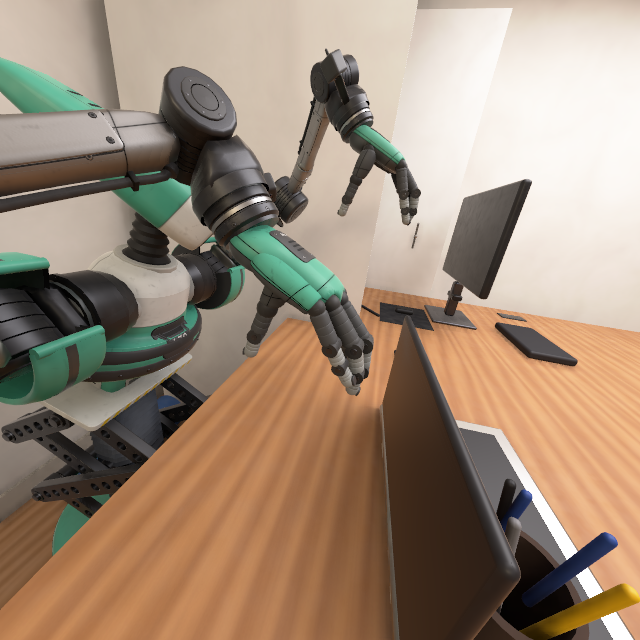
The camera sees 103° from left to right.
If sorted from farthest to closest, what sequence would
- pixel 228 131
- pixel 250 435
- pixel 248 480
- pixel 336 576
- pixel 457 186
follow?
pixel 457 186 → pixel 250 435 → pixel 248 480 → pixel 336 576 → pixel 228 131

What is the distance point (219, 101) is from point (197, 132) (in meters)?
0.032

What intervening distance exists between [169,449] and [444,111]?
2.019 m

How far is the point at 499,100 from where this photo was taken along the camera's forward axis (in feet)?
5.046

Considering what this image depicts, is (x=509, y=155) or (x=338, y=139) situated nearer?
(x=338, y=139)

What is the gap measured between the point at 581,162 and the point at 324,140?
5.792ft

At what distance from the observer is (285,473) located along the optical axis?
47.1 cm

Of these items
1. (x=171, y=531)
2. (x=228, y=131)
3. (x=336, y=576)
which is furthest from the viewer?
(x=171, y=531)

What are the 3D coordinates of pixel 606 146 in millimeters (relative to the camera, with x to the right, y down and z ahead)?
(1712, -1037, 1506)

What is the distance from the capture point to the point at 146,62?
36.31 inches

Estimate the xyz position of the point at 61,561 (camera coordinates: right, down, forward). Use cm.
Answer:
(-33.5, 31.3, 32.7)

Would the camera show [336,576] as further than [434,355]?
No

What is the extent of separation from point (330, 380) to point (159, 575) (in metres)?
0.513

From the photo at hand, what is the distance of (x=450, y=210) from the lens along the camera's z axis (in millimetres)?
1620

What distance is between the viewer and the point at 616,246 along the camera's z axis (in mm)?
1661

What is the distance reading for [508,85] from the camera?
150.7 cm

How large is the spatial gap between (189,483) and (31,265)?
39.2 centimetres

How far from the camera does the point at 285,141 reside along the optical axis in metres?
0.913

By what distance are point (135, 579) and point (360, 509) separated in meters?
0.321

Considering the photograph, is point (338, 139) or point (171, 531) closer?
point (171, 531)

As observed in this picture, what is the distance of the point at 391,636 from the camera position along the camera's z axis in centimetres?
30.0

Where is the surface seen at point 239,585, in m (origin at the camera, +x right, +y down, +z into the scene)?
(-0.104, 0.342, 0.325)

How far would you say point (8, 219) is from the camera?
0.827 meters
